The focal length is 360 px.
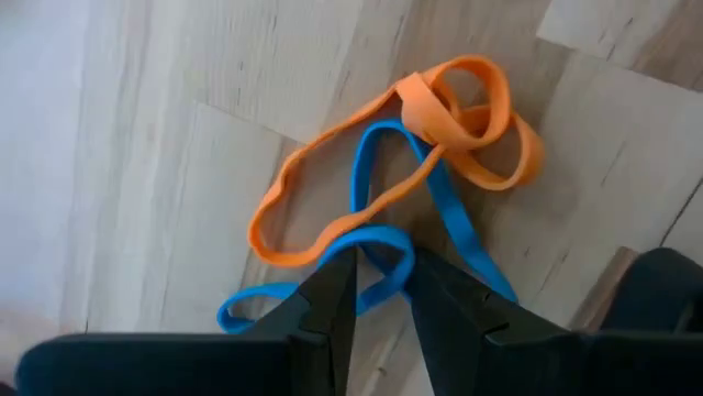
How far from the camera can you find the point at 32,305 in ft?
0.525

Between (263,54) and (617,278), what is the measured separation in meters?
0.119

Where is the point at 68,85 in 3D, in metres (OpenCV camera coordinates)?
(-0.101, -0.041, 0.124)

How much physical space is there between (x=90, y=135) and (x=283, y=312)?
113 millimetres

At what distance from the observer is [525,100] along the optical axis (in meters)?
0.091

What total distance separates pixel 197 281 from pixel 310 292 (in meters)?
0.079

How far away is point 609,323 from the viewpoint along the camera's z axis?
0.316ft

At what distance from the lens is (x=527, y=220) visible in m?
0.098

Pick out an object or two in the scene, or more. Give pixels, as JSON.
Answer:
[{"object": "blue band", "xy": [379, 235]}]

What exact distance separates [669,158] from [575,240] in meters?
0.029

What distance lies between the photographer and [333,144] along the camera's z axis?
105 mm

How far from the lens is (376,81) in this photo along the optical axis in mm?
99

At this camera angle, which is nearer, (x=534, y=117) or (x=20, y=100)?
(x=534, y=117)

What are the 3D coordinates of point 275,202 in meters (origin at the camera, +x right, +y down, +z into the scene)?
(-0.025, 0.001, 0.113)

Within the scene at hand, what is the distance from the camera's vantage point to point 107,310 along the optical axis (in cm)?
14.9

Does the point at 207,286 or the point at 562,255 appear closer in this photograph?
the point at 562,255

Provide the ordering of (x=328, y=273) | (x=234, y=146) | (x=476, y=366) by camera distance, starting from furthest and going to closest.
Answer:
(x=234, y=146), (x=328, y=273), (x=476, y=366)

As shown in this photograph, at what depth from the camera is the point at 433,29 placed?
0.092m
